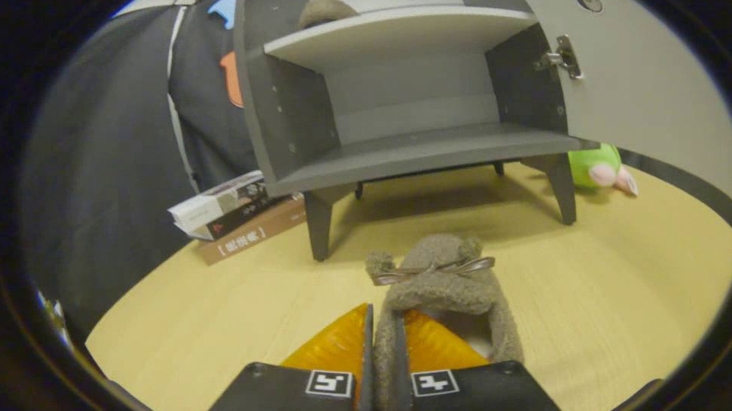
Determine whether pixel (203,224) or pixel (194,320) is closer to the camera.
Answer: pixel (194,320)
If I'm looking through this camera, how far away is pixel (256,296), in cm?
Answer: roughly 28.9 cm
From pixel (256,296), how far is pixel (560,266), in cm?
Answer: roughly 37.2 cm
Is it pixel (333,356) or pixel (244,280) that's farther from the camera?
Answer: pixel (244,280)
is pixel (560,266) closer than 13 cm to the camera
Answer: no
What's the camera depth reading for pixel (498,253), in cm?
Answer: roughly 25.6 cm
